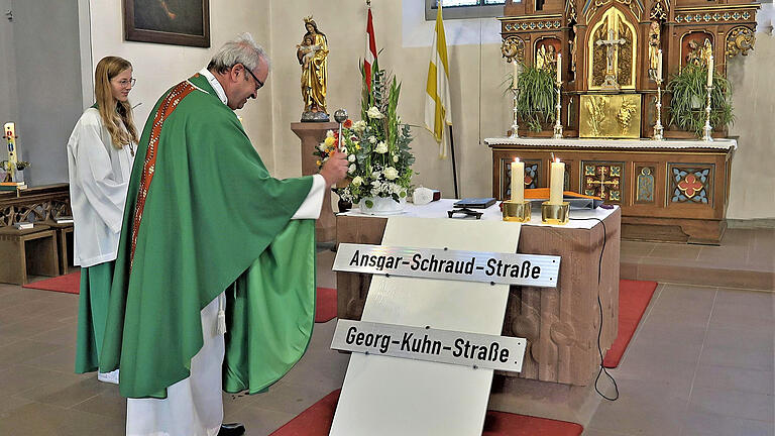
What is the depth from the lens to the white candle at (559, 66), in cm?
825.0
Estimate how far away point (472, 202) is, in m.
4.398
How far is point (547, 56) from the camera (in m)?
8.570
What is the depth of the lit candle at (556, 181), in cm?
386.9
